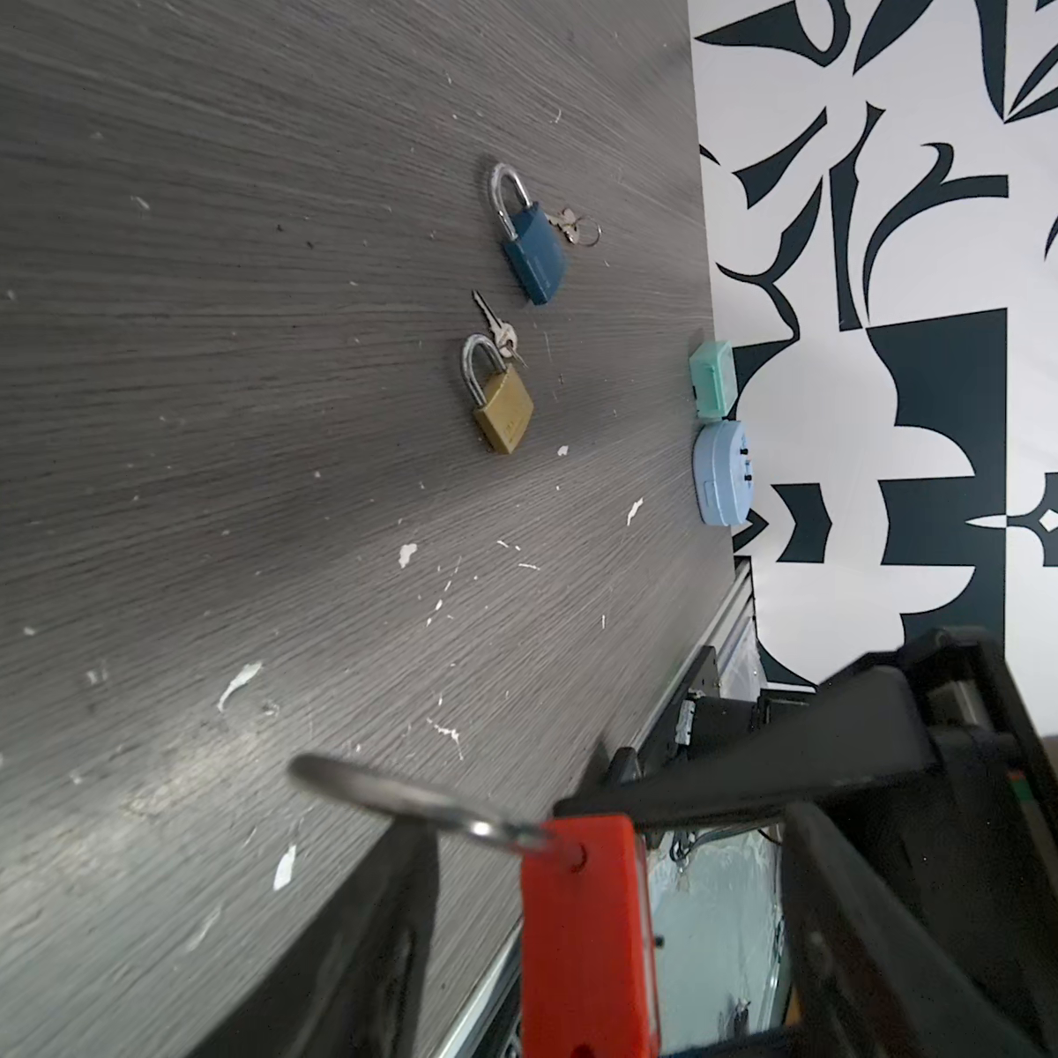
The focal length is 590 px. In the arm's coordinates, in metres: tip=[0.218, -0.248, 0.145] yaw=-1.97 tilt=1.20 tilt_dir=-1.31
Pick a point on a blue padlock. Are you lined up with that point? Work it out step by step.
Blue padlock: pixel (532, 248)
Spot straight below the gripper: (128, 755)
Error right in the picture: about 0.153 m
Error up in the picture: about 0.204 m
Picture right, in the arm's axes = (cos(yaw), sin(yaw)) = (cos(-1.97), sin(-1.97)) = (-0.389, -0.921)
Picture up, in the arm's axes = (-sin(yaw), cos(yaw)) = (0.921, -0.389)
Move = error right * picture right + error up * picture up = 0.153 * (-0.389, -0.921) + 0.204 * (0.921, -0.389) = (0.128, -0.220) m
Goal = tip + move = (0.218, -0.248) + (0.128, -0.220) = (0.346, -0.468) m
Length of the move = sqrt(0.128^2 + (-0.220)^2) = 0.255 m
Lined up (within 0.02 m)? 0.255 >= 0.02, so no
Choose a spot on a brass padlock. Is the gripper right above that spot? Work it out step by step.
Brass padlock: pixel (502, 398)
Spot straight below the gripper: (128, 755)
Error right in the picture: about 0.139 m
Error up in the picture: about 0.126 m
Picture right, in the arm's axes = (cos(yaw), sin(yaw)) = (cos(-1.97), sin(-1.97)) = (-0.389, -0.921)
Picture up, in the arm's axes = (-sin(yaw), cos(yaw)) = (0.921, -0.389)
Move = error right * picture right + error up * picture up = 0.139 * (-0.389, -0.921) + 0.126 * (0.921, -0.389) = (0.062, -0.177) m
Goal = tip + move = (0.218, -0.248) + (0.062, -0.177) = (0.280, -0.425) m
Length of the move = sqrt(0.062^2 + (-0.177)^2) = 0.188 m
Lined up (within 0.02 m)? 0.188 >= 0.02, so no
